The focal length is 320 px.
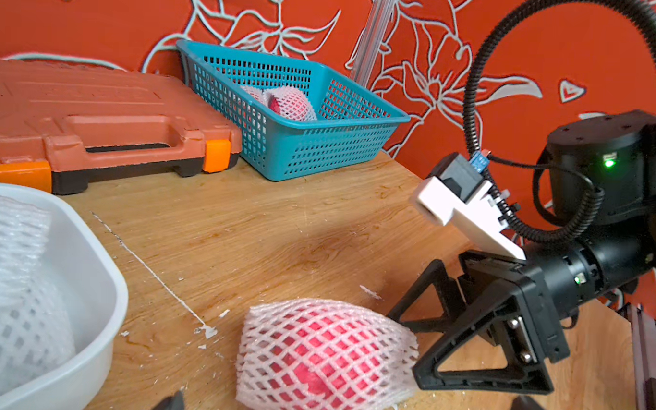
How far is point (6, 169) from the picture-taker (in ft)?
0.937

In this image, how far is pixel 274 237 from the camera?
38.6 cm

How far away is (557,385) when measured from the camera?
32.9cm

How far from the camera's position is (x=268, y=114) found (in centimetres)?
40.7

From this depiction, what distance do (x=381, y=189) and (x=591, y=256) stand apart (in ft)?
1.298

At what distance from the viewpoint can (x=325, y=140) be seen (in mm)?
486

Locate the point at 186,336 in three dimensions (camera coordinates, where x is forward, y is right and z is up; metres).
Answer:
(0.256, -0.111, -0.097)

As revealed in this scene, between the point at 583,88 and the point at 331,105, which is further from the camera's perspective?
the point at 331,105

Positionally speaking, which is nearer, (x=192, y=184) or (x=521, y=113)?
(x=192, y=184)

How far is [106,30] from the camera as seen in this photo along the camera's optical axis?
1.522 feet

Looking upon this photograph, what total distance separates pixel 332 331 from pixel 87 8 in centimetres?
48.6

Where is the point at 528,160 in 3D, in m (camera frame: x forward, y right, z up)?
(0.629, 0.404, 0.082)

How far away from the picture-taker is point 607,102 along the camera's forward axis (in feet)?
1.757

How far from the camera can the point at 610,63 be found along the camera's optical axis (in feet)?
1.726

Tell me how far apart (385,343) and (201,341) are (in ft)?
0.477

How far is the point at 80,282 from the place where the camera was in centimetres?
23.2

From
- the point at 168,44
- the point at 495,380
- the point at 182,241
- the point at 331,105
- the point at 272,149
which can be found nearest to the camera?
the point at 495,380

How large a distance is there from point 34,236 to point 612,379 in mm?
566

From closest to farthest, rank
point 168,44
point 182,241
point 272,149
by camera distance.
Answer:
point 182,241 → point 272,149 → point 168,44

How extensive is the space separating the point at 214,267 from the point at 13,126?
202 mm

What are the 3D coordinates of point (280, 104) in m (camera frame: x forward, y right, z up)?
(0.573, -0.079, 0.159)

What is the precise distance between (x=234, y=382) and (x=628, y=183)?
0.289 metres

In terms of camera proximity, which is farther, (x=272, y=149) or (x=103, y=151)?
(x=272, y=149)
